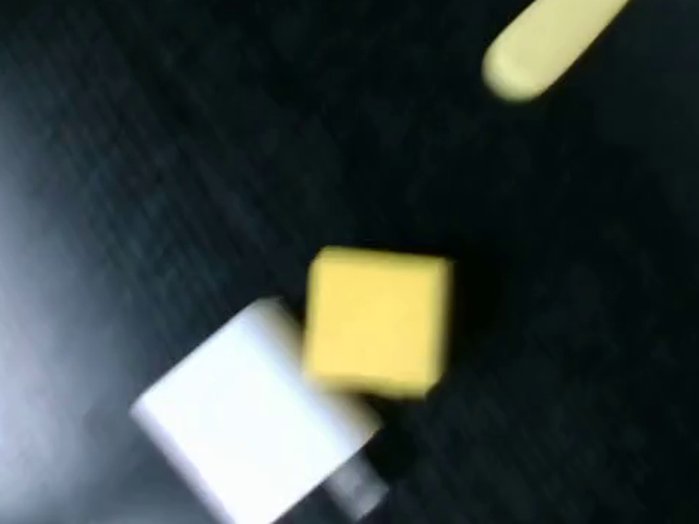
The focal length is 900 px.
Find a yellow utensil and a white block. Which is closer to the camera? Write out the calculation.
Yellow utensil: at (557, 27), depth ≈ 30.0 cm
White block: at (254, 435), depth ≈ 26.4 cm
Depths: 26.4 < 30.0
Closer: white block
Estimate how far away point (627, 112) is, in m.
0.30
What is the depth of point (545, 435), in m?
0.29
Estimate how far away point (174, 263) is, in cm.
30.1
